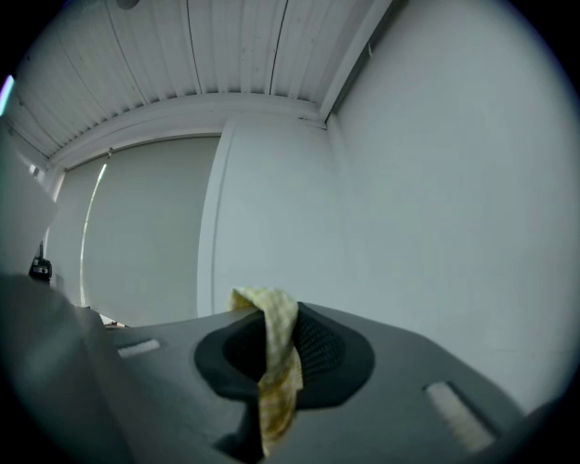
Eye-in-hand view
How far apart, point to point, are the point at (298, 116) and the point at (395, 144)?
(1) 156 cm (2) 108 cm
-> 2
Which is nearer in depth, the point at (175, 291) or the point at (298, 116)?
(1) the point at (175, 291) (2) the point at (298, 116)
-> 1
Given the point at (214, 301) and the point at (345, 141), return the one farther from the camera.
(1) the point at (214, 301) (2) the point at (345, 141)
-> 2
